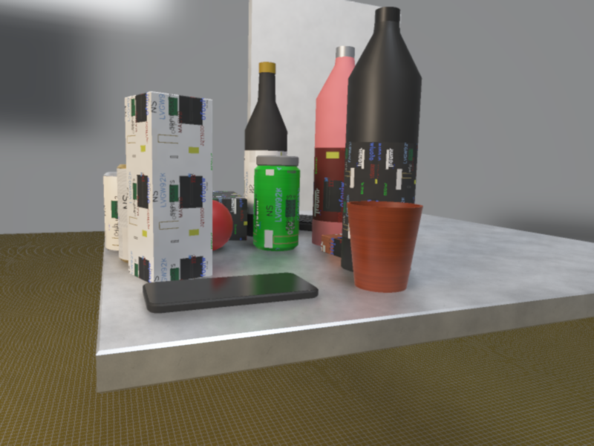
Prompt: So how far away from us is pixel 343,137 in this picture?
(1) 68 cm
(2) 123 cm
Response: 1

Prompt: So how far away from us is the phone seen at 225,291 in this picture?
(1) 20 cm
(2) 42 cm
(3) 89 cm
(4) 188 cm
Response: 2

Prompt: So how far away from us is pixel 345,246 in this picture?
(1) 55 cm
(2) 103 cm
(3) 190 cm
Response: 1

Prompt: So how far away from us is the bottle seen at 381,123 in this picture?
(1) 51 cm
(2) 28 cm
(3) 16 cm
Response: 1

Prompt: So how far away from us is pixel 372,212 in this picture?
(1) 11 cm
(2) 44 cm
(3) 22 cm
(4) 88 cm
Response: 2

Prompt: So how far away from us is the jar seen at 276,203 in this picture?
(1) 135 cm
(2) 65 cm
Response: 2

Prompt: Let me know the depth of the cup seen at 382,243.
(1) 45 cm
(2) 133 cm
(3) 77 cm
Response: 1

